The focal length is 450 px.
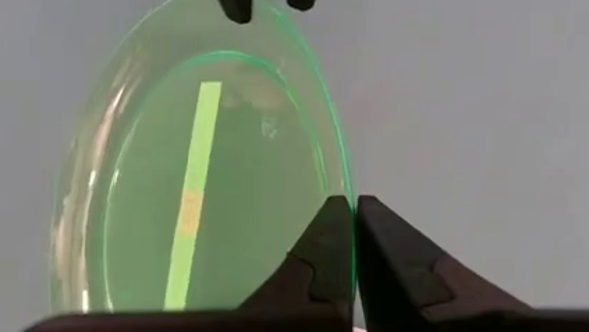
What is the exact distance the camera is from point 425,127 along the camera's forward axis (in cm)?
24.7

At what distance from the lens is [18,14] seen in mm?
222

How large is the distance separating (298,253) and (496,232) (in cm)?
20.6

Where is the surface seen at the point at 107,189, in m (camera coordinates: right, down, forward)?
(-0.089, 0.011, 0.219)

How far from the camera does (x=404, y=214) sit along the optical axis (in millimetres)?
241

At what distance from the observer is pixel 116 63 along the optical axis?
8.88 inches

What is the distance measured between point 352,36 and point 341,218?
0.175m

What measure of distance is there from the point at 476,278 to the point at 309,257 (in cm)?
2.6

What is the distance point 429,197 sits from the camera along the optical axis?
244mm

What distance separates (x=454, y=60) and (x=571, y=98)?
0.252ft

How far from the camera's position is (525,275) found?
0.248m

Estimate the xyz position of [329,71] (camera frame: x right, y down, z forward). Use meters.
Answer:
(0.019, -0.051, 0.242)

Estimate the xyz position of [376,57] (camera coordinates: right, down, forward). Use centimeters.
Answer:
(4.5, -6.0, 24.7)

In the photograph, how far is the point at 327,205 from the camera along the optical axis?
3.92 inches

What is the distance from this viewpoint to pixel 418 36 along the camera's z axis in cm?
25.1

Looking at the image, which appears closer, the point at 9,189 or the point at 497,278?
the point at 9,189

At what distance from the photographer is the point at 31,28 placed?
0.222 meters

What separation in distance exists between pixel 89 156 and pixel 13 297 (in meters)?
0.072

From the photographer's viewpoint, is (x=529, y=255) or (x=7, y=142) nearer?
(x=7, y=142)

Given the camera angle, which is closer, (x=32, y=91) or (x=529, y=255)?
(x=32, y=91)

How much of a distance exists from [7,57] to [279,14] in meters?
0.136
